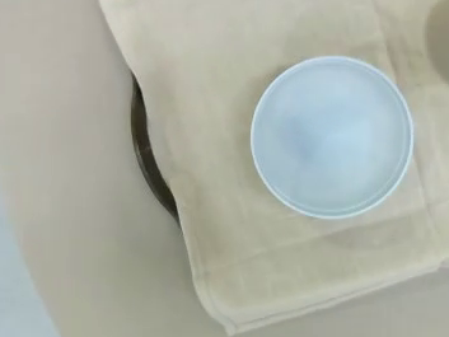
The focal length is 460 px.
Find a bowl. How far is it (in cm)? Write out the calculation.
Position in the image: (331, 136)
Edge pixels: (251, 137), (414, 137)
Span in pixels = 414 - 251 = 163 px
True span: about 12.1 cm
Depth = focal length * true span / span in pixels = 460 * 12.1 / 163 = 34.1 cm
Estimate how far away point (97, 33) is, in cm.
32.2
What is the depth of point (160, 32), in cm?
32.4
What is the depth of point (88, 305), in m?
0.382
